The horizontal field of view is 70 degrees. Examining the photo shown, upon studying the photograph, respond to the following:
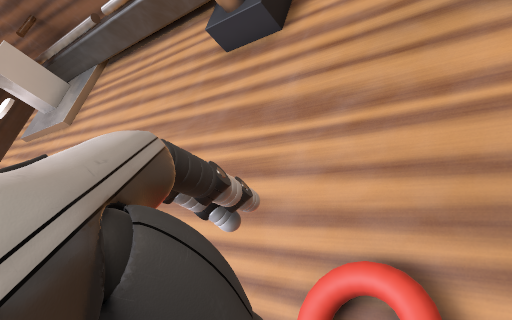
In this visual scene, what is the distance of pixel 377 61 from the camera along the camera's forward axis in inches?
16.36

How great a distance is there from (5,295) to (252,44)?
61.4 cm

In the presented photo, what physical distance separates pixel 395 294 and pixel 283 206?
16.1 centimetres

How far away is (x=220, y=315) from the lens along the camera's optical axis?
8.7 centimetres

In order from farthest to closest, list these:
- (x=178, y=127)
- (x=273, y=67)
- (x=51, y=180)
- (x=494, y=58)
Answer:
(x=178, y=127), (x=273, y=67), (x=494, y=58), (x=51, y=180)

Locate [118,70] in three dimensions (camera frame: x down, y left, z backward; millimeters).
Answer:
(-261, 401, -1062)

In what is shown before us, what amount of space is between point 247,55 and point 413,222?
420 millimetres

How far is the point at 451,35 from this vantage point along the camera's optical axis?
36.9 centimetres

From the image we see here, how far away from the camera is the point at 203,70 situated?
0.696 m

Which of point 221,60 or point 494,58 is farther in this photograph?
point 221,60

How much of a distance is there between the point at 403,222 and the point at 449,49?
0.186 metres

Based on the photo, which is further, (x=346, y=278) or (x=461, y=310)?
(x=346, y=278)

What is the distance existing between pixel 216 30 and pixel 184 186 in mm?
532

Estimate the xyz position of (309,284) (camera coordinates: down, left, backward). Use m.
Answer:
(0.111, -0.048, -0.324)

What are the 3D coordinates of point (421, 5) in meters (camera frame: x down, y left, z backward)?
(-0.177, -0.190, -0.418)

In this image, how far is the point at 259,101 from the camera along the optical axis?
1.716 ft

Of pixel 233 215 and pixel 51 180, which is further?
pixel 233 215

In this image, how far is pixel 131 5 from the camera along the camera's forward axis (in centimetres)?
89.0

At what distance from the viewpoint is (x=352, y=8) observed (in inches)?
19.63

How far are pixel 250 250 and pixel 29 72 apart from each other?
1.100 m

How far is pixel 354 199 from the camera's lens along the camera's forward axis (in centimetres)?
34.0

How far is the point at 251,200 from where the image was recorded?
0.202 m

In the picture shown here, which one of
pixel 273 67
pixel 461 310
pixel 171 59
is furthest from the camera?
pixel 171 59
